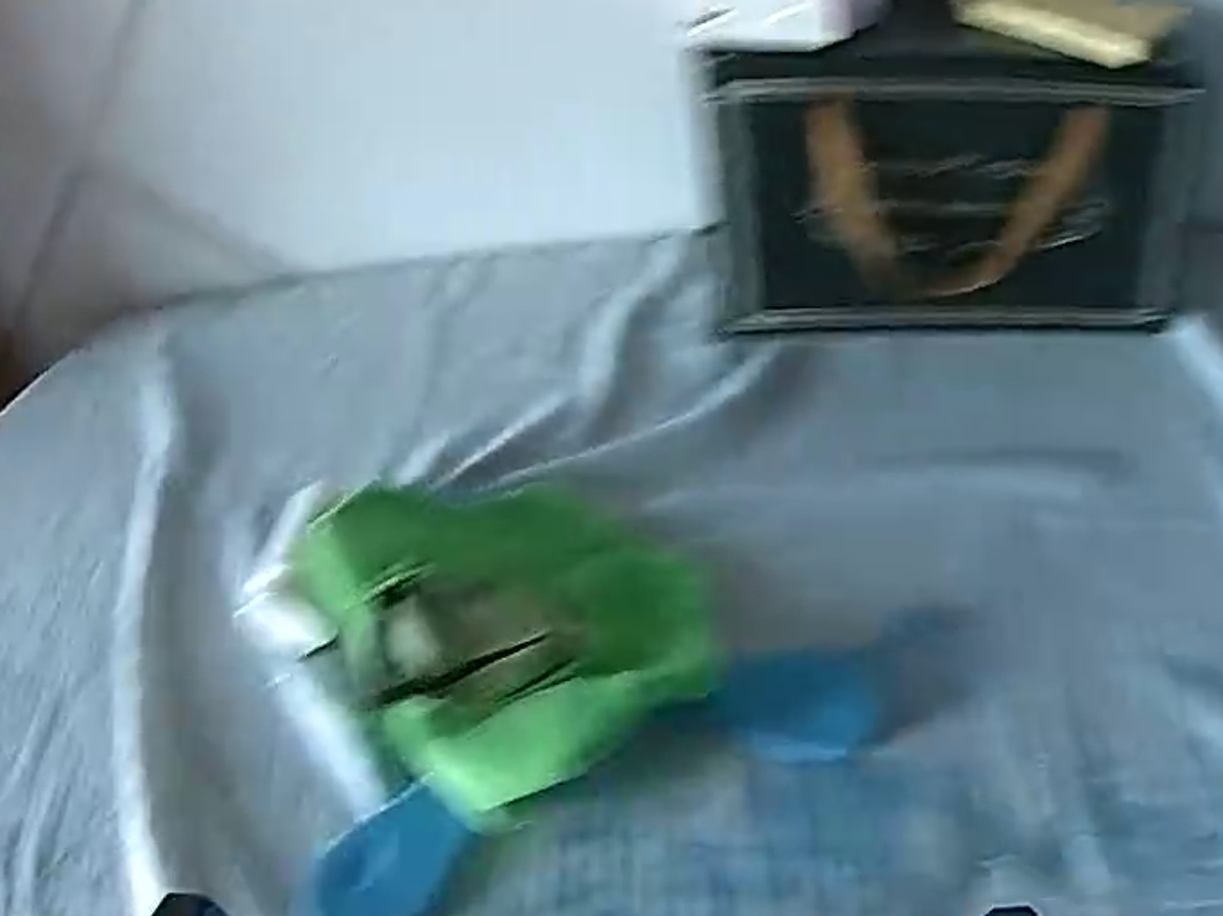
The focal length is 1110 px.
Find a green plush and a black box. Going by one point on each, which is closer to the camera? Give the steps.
Green plush: pixel (506, 633), depth ≈ 45.6 cm
Black box: pixel (915, 172), depth ≈ 52.4 cm
Comparison: 45.6 < 52.4
Closer: green plush
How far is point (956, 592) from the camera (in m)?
0.494
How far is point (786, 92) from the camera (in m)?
0.497
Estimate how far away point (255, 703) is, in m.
0.512
